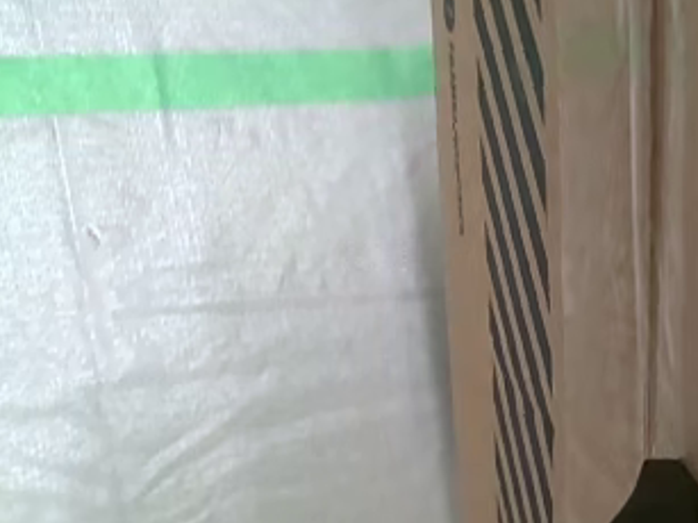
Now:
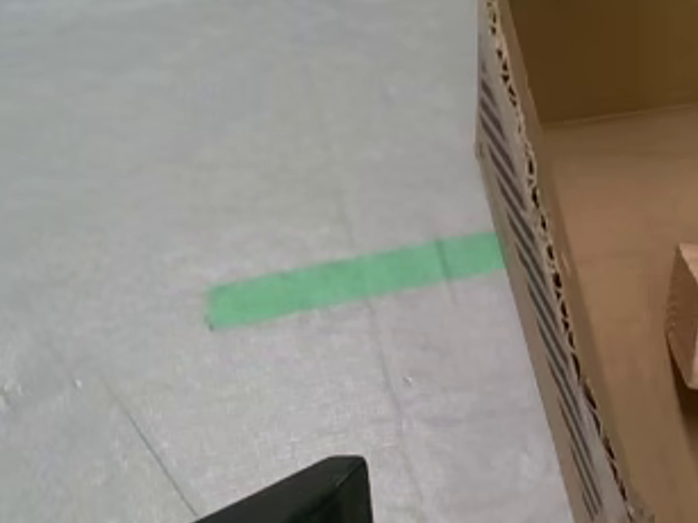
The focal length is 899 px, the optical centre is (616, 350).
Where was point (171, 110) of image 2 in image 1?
out of view
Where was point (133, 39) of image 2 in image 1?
out of view
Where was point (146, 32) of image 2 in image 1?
out of view
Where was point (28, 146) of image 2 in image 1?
out of view
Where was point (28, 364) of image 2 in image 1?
out of view
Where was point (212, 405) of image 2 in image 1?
out of view
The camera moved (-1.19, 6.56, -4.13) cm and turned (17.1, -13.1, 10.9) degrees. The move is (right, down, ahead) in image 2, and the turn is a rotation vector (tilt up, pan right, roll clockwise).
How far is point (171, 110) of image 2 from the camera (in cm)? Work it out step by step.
Match in image 1: out of view, so can't triangulate
Depth by eye ≈ 37.8 cm
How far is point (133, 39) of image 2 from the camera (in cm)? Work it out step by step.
Match in image 1: out of view, so can't triangulate
Depth by eye ≈ 38.9 cm
